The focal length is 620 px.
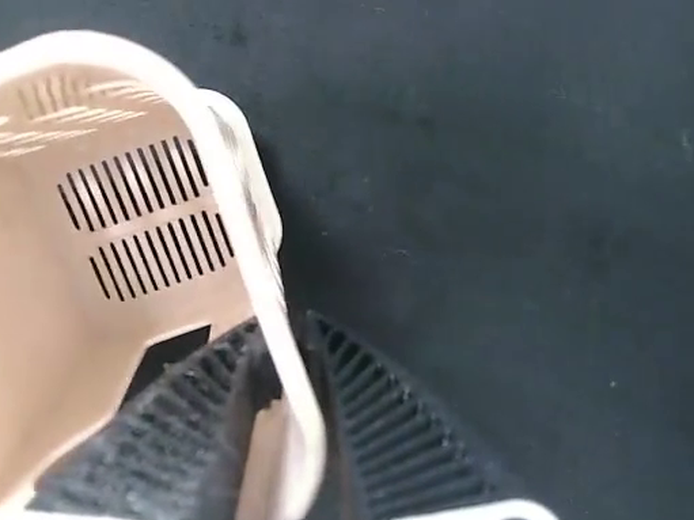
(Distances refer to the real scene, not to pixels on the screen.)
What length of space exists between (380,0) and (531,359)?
0.485ft

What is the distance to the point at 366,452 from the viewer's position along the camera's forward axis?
0.312 feet

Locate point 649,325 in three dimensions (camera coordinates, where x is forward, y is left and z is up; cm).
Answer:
(23.3, -11.1, -2.4)

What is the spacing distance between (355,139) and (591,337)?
0.376ft

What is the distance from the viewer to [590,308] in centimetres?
23.3

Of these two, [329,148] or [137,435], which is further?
[329,148]

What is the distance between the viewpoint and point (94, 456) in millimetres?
89

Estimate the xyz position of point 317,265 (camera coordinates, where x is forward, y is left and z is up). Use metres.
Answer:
(0.234, 0.011, -0.002)

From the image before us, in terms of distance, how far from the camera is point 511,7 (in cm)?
23.8

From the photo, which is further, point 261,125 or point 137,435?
point 261,125

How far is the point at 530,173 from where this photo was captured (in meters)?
0.235

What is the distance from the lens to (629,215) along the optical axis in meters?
0.234

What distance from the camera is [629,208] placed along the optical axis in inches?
9.22

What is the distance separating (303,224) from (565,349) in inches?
4.24

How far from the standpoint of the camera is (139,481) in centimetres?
8.7

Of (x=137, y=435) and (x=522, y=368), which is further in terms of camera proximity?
(x=522, y=368)

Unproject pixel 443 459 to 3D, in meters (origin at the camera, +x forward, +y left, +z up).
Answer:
(0.094, -0.014, -0.030)

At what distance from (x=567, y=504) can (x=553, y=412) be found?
0.033 meters

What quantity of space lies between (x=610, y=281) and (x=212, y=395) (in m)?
0.176

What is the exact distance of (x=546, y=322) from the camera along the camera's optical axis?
9.17 inches

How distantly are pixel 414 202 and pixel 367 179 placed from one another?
0.020 m
